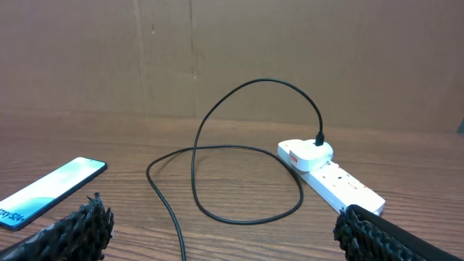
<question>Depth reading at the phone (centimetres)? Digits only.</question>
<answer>33.6</answer>
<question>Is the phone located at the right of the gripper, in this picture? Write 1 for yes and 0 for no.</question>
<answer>0</answer>
